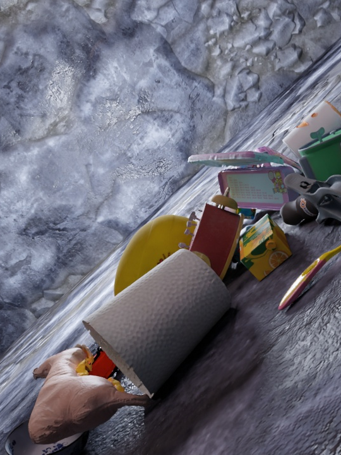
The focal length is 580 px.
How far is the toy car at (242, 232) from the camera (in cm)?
96.8
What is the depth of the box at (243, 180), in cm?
99.8
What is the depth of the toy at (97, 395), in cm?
81.7
